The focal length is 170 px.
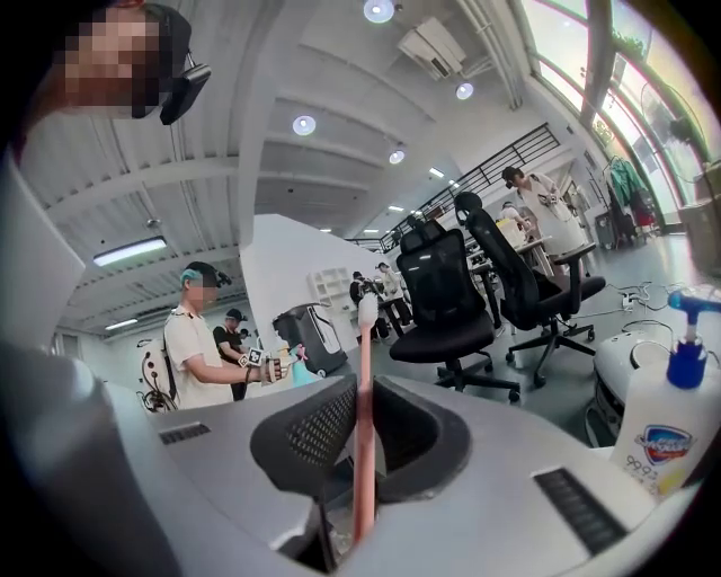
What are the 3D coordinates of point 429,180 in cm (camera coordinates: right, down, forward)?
(279.1, -471.1, 623.8)

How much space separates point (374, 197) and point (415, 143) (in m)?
2.917

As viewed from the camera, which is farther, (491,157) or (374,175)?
(374,175)

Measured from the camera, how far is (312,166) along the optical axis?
211.02 inches

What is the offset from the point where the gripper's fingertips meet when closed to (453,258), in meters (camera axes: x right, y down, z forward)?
(0.600, -0.272, 0.940)

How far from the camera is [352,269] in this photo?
15.027 ft

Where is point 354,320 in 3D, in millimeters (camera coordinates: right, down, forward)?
(-219, 653, 3766)

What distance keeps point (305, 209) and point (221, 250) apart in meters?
5.445

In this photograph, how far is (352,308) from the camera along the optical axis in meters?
4.093

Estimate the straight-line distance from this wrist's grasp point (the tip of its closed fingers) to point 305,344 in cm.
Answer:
225.3

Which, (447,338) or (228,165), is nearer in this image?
(447,338)

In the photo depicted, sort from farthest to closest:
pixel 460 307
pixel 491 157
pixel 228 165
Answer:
1. pixel 491 157
2. pixel 228 165
3. pixel 460 307

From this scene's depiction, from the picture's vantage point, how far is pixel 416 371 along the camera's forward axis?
1485mm

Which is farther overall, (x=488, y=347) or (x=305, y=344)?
(x=305, y=344)

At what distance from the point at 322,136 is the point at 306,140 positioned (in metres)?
0.530

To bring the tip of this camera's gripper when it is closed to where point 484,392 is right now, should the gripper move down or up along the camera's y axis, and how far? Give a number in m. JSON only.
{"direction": "down", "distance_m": 0.551}

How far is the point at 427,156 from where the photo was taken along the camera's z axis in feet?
17.492

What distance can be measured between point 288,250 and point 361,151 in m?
5.055

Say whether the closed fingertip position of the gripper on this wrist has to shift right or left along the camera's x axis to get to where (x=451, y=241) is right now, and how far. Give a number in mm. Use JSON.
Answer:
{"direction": "right", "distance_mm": 598}

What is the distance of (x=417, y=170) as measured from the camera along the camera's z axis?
5.820m

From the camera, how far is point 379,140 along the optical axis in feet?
16.724

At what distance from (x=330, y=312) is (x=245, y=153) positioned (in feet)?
10.445

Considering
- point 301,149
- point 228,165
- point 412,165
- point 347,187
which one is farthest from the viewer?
point 347,187

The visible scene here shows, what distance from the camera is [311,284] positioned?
3742mm

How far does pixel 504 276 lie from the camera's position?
0.809m

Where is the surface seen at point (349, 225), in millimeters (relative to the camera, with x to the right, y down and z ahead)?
(-758, -3471, 8649)

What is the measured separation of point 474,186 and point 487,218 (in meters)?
5.976
